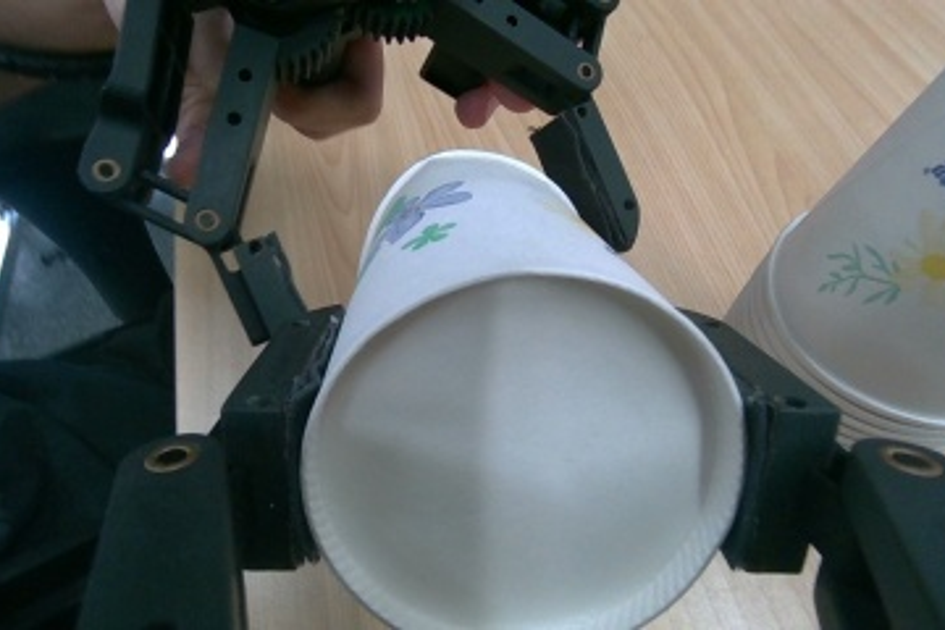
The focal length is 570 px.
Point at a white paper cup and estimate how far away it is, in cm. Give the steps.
Location: (523, 447)
Endpoints: (333, 354), (738, 484)
Span in pixels = sqrt((738 - 333)^2 + (484 - 354)^2) = 425 px
Actual span ≈ 5.5 cm
Distance = focal length * actual span / span in pixels = 570 * 5.5 / 425 = 7.4 cm
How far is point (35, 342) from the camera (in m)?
1.066
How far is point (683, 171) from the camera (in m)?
0.308
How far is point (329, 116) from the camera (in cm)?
19.0
